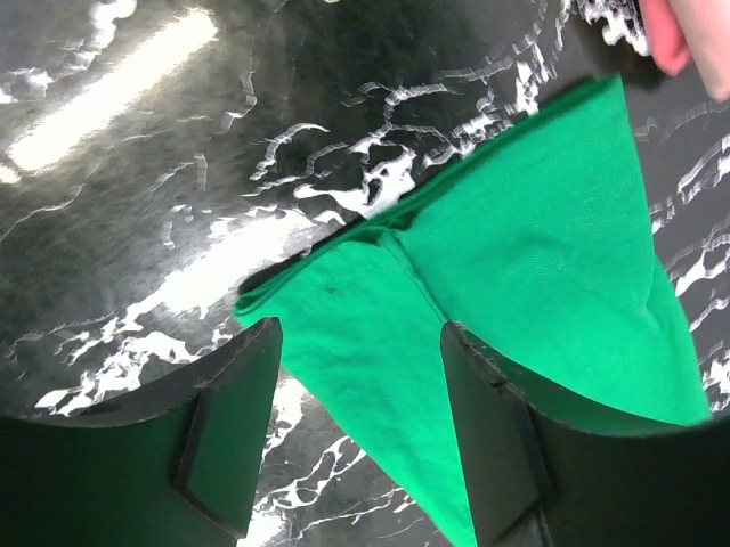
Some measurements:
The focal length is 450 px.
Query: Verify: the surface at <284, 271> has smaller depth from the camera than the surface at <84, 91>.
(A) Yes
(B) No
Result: B
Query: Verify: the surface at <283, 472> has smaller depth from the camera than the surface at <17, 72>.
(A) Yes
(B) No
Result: B
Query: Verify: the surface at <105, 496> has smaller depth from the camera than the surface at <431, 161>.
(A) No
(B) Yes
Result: B
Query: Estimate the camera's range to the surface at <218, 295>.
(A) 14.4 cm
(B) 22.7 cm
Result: B
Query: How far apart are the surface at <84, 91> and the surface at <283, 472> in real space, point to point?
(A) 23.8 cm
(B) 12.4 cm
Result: A
